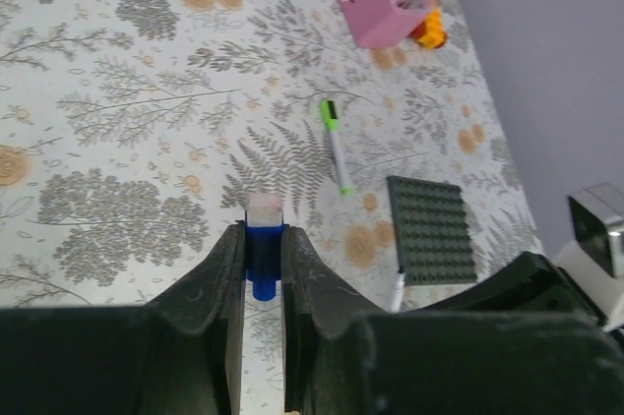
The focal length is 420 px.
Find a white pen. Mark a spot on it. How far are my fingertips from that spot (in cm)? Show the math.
Where the fingertips would meet: at (268, 237), depth ≈ 14.9 cm
White pen: at (329, 109), depth ≈ 47.0 cm
Forward = object depth - fingertip depth = 47.0 - 14.9 = 32.1 cm
Right of the fingertips ≈ 6.3 cm
Down from the fingertips ≈ -10.1 cm
Total distance = √(forward² + right² + down²) = √(32.1² + 6.3² + (-10.1)²) = 34.2 cm
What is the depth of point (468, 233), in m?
0.558
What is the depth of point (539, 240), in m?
0.687
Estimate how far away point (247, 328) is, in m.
0.360
